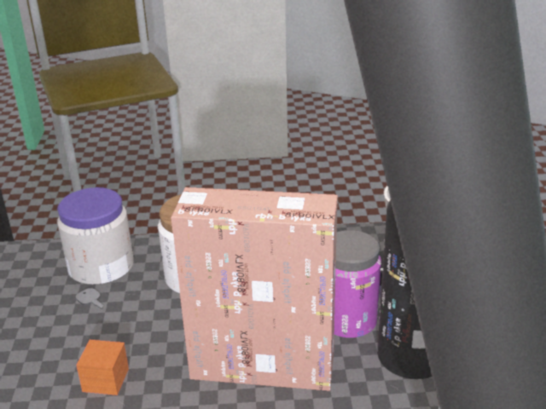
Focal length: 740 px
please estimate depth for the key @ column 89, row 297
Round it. Roughly 90 cm from the viewpoint.
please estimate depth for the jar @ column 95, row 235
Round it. Roughly 88 cm from the viewpoint.
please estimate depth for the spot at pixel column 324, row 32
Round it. Roughly 349 cm from the viewpoint.
